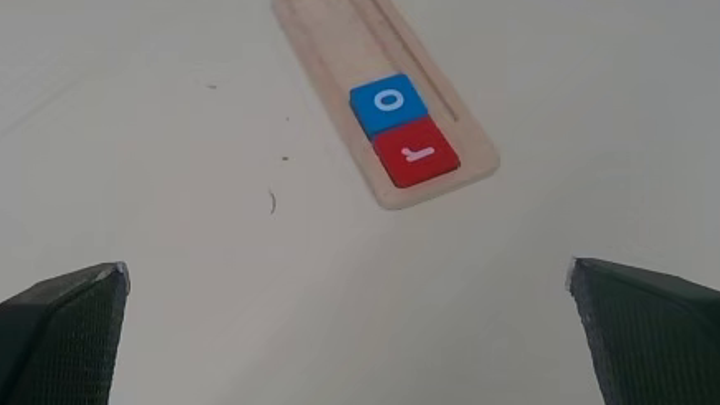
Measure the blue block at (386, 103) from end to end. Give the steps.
Real size ≈ 3.2 cm
Opposite edges: (356, 116), (416, 91)
Apparent size = √((416 - 356)² + (116 - 91)²) = 65 px
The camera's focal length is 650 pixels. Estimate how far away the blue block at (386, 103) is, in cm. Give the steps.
Depth = focal length × real size / apparent size = 650 × 3.2 / 65 = 32.0 cm
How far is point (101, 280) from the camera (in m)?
0.094
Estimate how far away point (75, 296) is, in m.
0.083
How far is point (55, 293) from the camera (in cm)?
8.2
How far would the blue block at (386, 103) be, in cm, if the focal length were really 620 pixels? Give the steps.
Depth = focal length × real size / apparent size = 620 × 3.2 / 65 = 30.5 cm
